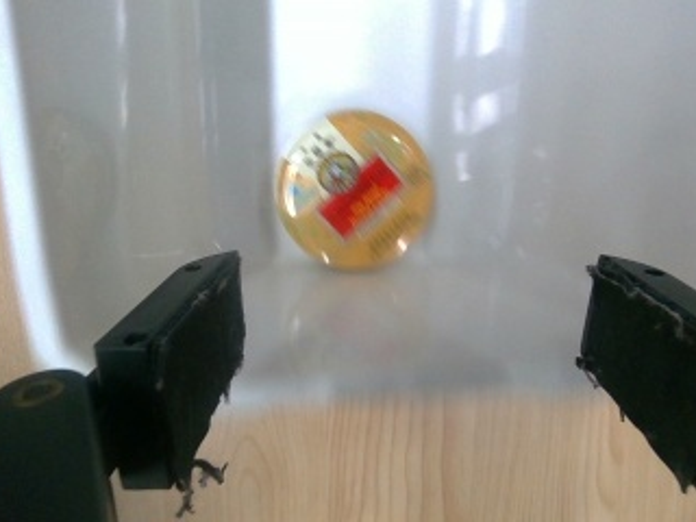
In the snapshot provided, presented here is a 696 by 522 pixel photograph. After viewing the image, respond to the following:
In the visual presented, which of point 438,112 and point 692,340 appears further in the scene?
point 438,112

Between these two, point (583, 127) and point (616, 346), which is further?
point (583, 127)

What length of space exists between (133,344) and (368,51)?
0.19m

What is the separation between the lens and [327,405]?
260 millimetres

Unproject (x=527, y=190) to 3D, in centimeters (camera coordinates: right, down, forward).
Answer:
(9.3, -3.6, 24.0)

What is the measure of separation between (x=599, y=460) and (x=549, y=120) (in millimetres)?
205

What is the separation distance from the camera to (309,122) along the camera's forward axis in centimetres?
22.4

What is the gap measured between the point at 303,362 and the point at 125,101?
15.2 centimetres

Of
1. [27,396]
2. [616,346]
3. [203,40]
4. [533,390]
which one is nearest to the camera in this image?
[27,396]

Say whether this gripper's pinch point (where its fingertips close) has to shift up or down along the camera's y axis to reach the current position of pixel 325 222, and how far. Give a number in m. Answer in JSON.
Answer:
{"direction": "up", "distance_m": 0.023}

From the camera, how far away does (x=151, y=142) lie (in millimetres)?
223

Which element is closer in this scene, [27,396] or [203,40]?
[27,396]

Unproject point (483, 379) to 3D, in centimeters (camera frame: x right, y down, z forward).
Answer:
(7.7, 6.7, 26.3)

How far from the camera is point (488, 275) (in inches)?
9.80

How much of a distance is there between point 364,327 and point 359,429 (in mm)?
61

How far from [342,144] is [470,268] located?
0.10m

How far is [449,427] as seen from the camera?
0.27 meters

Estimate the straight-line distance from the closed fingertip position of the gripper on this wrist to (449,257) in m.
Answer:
0.14

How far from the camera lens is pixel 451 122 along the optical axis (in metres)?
0.23

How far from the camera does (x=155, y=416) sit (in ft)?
0.22

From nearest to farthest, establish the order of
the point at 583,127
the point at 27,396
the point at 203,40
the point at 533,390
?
the point at 27,396 < the point at 203,40 < the point at 583,127 < the point at 533,390

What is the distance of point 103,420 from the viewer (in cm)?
6.6

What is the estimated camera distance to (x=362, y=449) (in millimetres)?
268

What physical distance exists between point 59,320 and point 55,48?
12.6cm

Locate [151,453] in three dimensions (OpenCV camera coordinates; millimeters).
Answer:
(-28, 27, 68)

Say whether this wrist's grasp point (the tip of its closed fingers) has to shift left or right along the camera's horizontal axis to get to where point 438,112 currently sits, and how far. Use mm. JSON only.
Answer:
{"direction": "right", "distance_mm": 31}

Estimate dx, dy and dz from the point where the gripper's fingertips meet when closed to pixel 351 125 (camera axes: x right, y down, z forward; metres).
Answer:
(-0.012, -0.064, 0.089)
